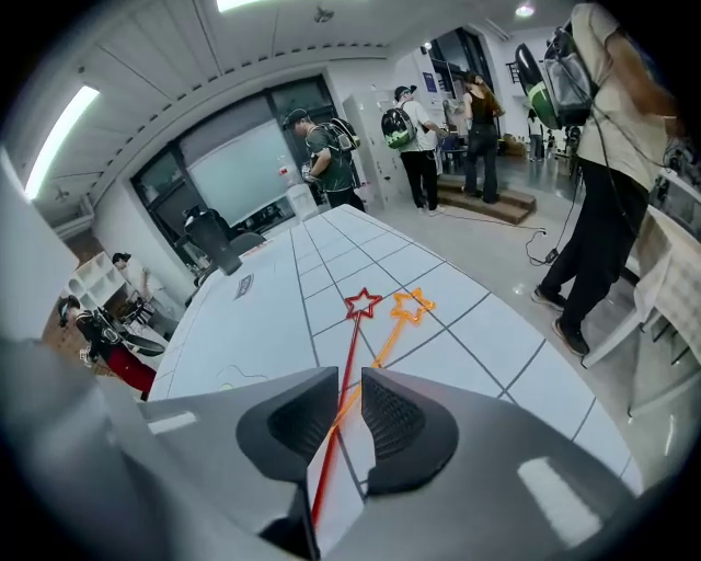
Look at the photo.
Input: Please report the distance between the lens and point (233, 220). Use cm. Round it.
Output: 241 centimetres
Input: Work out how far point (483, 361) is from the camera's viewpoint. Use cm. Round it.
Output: 10 centimetres
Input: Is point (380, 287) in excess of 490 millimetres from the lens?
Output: No
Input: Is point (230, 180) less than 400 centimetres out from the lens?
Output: Yes
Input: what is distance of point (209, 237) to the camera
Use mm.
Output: 363 millimetres
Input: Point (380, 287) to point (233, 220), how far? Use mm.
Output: 3214 millimetres
